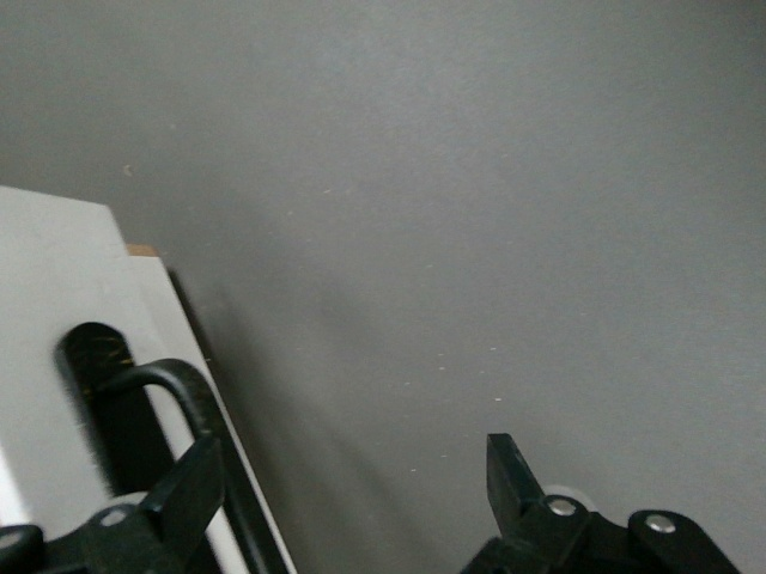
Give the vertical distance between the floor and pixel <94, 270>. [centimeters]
Approximately 9.3 cm
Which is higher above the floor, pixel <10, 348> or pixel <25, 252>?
Pixel <10, 348>
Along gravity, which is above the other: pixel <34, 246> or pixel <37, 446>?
Pixel <37, 446>
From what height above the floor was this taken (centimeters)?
Approximately 29.4 cm
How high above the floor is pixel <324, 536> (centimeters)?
Approximately 0.0 cm
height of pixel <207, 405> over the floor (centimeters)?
Approximately 13.0 cm
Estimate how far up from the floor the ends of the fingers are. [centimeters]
Approximately 13.7 cm
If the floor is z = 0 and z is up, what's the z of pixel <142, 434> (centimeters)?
Approximately 12.1 cm
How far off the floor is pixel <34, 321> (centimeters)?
Approximately 13.5 cm
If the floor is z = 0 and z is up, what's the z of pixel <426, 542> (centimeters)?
Approximately 0.0 cm
